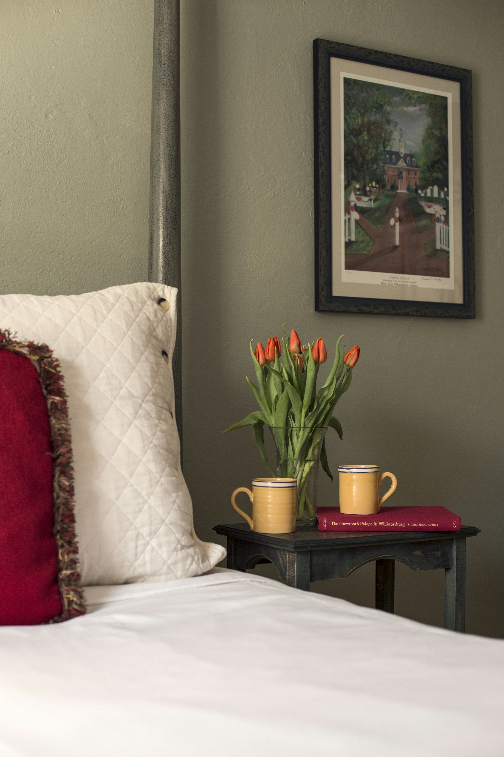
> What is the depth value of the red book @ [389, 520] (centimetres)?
179.4
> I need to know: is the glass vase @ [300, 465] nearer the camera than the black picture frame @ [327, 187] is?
yes
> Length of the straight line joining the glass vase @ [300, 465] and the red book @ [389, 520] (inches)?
7.1
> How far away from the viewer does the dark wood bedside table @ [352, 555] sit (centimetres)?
174.7
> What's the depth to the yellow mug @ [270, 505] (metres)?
1.761
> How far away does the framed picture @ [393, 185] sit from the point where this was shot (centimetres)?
232.0
